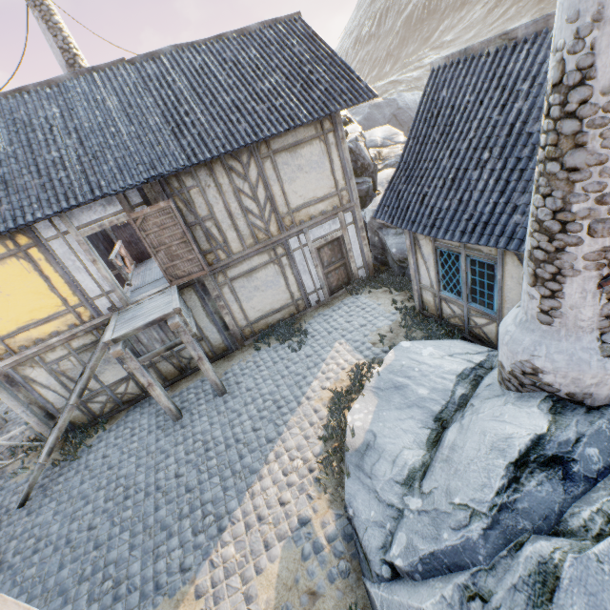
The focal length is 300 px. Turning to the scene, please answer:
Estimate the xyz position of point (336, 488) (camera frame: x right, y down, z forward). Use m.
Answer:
(0.59, 3.41, 5.67)

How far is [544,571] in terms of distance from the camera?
3107 mm

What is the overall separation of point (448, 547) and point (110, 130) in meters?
11.0

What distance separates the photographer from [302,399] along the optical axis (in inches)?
311

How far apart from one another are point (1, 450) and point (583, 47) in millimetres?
16115

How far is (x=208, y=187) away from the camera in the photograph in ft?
28.0

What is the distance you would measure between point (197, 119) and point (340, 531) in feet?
32.9

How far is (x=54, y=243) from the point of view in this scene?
7.61 meters

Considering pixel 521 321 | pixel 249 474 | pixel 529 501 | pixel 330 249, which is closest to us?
pixel 529 501

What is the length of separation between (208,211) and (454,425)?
798 centimetres

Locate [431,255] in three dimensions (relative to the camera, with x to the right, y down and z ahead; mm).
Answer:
(3186, -1238, 7695)

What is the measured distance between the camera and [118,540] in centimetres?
626

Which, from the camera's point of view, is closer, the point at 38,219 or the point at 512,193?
the point at 512,193

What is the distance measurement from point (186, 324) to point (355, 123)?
14722mm

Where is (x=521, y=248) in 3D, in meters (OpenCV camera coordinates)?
(3.55, -0.93, 5.00)

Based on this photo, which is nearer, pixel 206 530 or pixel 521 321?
pixel 521 321

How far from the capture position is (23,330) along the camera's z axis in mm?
7984

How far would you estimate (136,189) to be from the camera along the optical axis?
7859 mm

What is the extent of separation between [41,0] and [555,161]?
15.7m

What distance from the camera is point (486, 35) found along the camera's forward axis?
4819 centimetres

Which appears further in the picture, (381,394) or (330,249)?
(330,249)

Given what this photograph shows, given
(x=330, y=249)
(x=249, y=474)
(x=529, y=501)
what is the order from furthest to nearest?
(x=330, y=249)
(x=249, y=474)
(x=529, y=501)

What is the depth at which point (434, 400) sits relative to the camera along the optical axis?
20.3ft
